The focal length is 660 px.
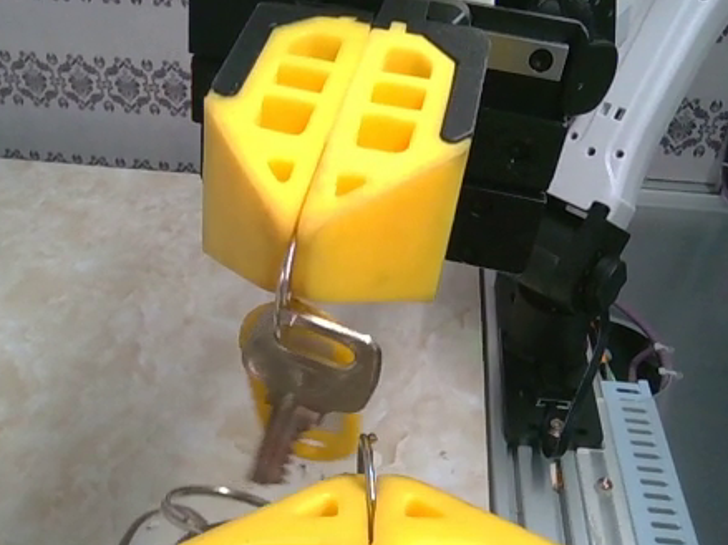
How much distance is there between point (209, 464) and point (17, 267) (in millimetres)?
312

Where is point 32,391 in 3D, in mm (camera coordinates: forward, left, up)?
(500, 255, -92)

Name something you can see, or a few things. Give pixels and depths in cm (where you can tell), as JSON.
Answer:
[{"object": "keyring", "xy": [169, 507]}, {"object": "silver key", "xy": [314, 376], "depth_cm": 11.7}]

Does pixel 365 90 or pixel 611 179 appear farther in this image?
pixel 611 179

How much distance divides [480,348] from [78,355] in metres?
0.331

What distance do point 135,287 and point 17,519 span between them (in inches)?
9.32

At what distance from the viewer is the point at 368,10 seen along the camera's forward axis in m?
0.157

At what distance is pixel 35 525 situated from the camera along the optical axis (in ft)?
1.351

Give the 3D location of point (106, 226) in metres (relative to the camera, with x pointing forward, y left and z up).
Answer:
(0.678, 0.267, 0.049)

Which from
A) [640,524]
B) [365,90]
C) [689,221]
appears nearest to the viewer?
[365,90]

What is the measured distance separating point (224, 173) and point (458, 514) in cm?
7.0

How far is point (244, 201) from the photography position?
0.365ft

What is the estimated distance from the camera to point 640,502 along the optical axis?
1.426ft

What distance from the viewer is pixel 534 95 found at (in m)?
0.170

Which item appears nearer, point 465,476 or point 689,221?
point 465,476

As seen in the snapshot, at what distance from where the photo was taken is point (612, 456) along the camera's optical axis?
1.527ft

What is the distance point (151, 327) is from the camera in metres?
0.560

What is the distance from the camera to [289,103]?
122 mm
